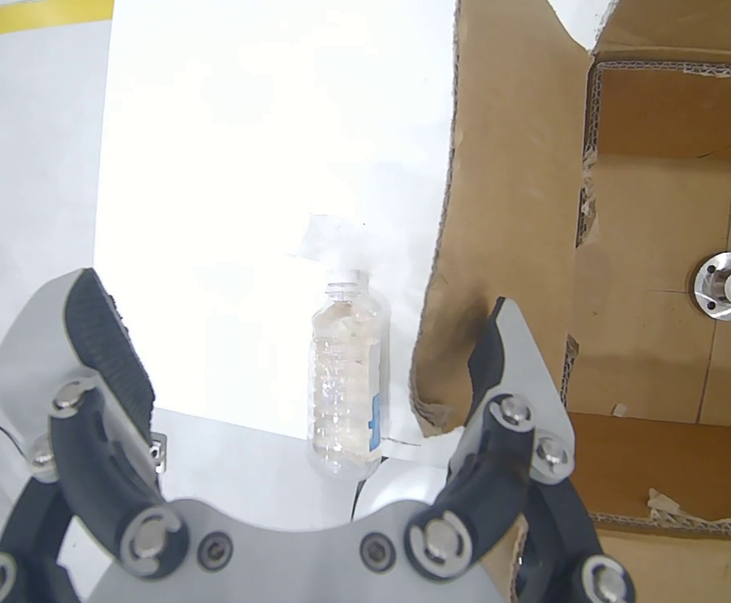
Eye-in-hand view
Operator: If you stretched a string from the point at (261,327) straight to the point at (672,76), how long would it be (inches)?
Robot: Approximately 13.7 in.
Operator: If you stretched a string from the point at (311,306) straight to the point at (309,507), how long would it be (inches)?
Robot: Approximately 33.5 in.
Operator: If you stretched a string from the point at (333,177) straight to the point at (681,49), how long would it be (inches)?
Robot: Approximately 9.9 in.
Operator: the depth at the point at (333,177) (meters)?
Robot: Around 0.362 m.
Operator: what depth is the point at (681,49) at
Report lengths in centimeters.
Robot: Roughly 18.8 cm from the viewpoint.
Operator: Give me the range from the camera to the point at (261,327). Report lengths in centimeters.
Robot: 38.0 cm, roughly.
